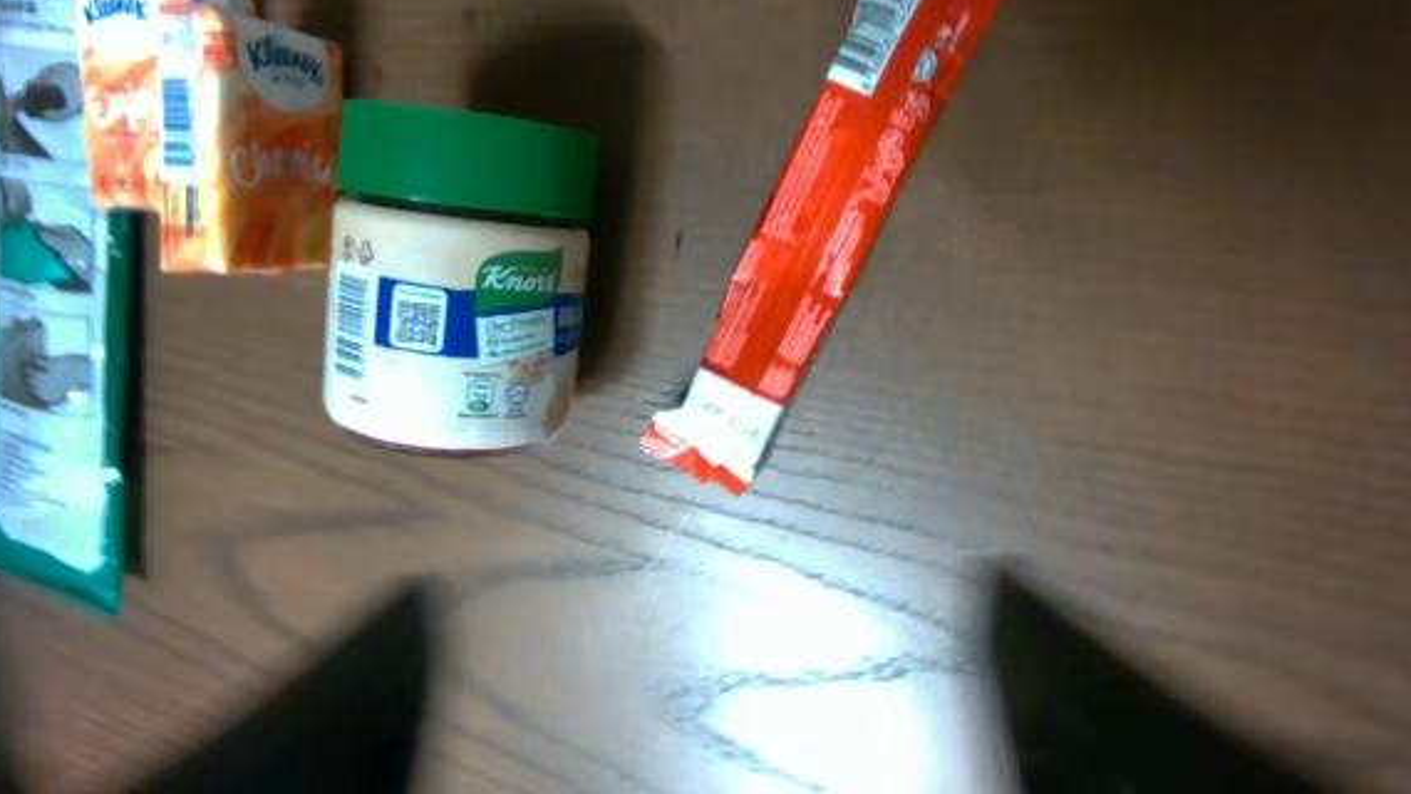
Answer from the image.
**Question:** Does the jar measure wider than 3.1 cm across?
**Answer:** Yep

